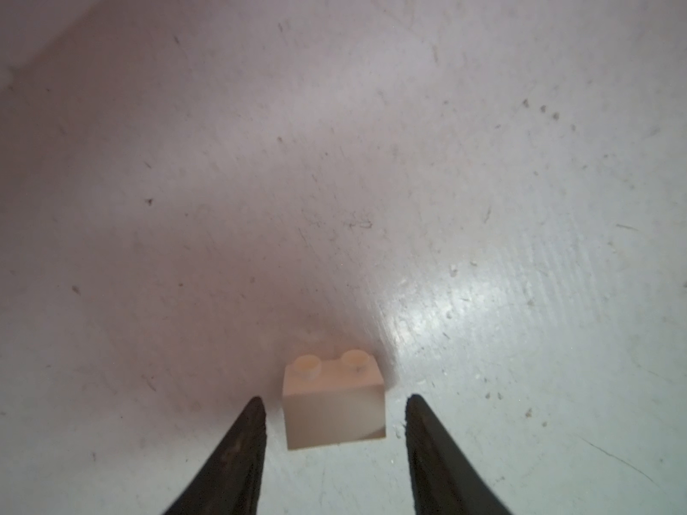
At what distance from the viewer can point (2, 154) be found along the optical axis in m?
0.077

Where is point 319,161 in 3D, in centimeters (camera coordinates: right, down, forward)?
(-0.7, -2.8, 8.8)

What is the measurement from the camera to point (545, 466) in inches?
4.99

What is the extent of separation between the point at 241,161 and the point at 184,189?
1.9cm

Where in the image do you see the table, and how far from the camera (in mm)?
[497, 223], 99 mm

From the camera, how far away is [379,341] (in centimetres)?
10.5

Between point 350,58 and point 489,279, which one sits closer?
point 350,58

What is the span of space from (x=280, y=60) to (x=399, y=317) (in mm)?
85

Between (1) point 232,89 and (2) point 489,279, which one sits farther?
(2) point 489,279

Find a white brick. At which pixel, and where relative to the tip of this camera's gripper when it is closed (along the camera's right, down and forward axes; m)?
[333,410], offset (0.002, -0.004, -0.003)

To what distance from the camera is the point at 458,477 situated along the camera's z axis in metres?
0.065

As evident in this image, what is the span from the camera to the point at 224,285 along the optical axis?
0.094 m

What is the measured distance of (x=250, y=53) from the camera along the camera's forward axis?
7.9 cm

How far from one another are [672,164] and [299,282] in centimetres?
13.2

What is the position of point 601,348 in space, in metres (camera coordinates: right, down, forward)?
(0.099, 0.033, 0.116)

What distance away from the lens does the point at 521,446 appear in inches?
4.83

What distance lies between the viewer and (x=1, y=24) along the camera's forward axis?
0.069m

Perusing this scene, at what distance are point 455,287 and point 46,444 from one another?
153 millimetres
